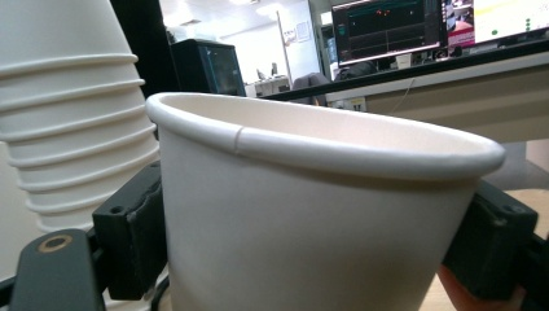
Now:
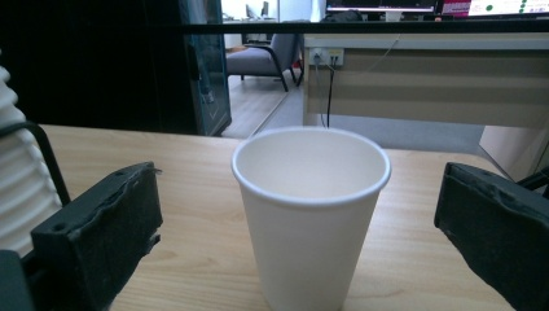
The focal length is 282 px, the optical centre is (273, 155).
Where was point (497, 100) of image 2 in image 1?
[533, 114]
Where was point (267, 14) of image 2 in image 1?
[277, 73]
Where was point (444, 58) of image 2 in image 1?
[465, 86]
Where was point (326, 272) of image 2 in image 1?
out of view
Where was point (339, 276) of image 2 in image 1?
out of view
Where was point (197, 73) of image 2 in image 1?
hidden
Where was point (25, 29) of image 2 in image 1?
hidden
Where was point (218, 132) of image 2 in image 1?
hidden
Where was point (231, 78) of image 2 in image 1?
hidden
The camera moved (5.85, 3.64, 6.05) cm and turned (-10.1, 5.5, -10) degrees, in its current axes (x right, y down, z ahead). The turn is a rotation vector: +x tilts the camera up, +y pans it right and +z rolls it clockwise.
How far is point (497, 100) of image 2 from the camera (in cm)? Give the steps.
Same point in image 1: (533, 114)
Lens distortion: small
With the camera's turn undone = (533, 114) rotated by (10.1, -5.5, 10) degrees = (500, 109)
Disparity in y = 109 − 100 = 9 px, too small to triangulate
Estimated depth ≈ 134.7 cm
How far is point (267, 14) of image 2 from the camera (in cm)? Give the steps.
Same point in image 1: (277, 73)
Lens distortion: small
With the camera's turn undone = (277, 73) rotated by (10.1, -5.5, 10) degrees = (269, 15)
Disparity in x = 269 − 267 = 2 px, too small to triangulate
Estimated depth ≈ 438.9 cm
